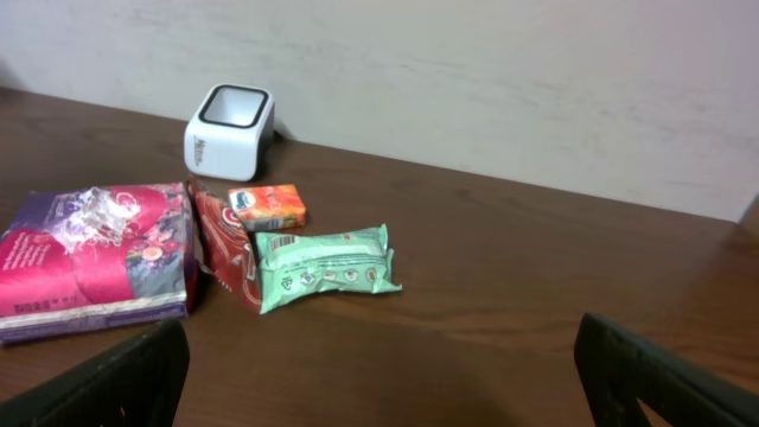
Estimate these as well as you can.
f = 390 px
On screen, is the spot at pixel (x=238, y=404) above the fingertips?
No.
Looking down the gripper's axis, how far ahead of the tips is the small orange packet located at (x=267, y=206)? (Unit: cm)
Around 28.7 centimetres to go.
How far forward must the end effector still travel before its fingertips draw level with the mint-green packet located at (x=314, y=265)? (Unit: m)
0.201 metres along the approach axis.
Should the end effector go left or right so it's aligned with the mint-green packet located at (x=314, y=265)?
Left, I think.
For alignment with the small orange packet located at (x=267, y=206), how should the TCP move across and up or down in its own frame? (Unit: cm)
The gripper should go 11.3 centimetres to the left and 8.8 centimetres down.
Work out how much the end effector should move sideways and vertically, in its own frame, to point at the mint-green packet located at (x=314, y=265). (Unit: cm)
In the gripper frame, pointing the fingers straight at the mint-green packet located at (x=314, y=265) calls for a shift of 5.2 centimetres to the left and 10.2 centimetres down.
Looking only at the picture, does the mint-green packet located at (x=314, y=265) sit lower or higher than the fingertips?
The mint-green packet located at (x=314, y=265) is higher in the picture.
